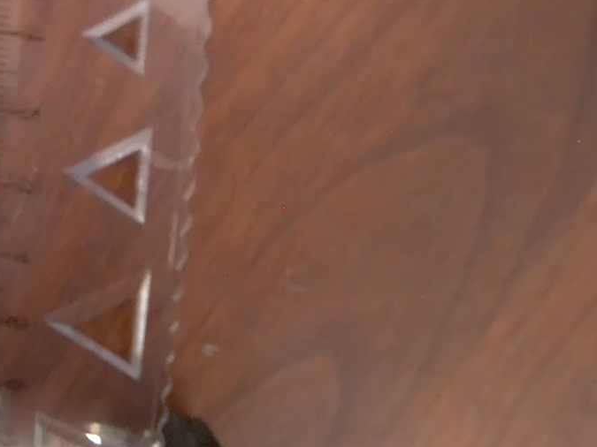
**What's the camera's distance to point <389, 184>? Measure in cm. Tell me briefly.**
The camera is 9.9 centimeters from point <389, 184>.

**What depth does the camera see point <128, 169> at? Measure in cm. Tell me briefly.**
Around 8.3 centimeters.

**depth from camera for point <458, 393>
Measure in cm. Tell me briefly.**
I'd say 11.7 centimeters.

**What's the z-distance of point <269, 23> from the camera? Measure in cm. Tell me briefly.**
About 8.3 centimeters from the camera.

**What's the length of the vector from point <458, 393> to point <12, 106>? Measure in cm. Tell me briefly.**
8.4 centimeters

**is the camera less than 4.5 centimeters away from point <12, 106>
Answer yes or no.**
no

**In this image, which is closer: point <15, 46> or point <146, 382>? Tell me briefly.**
Should be point <15, 46>.

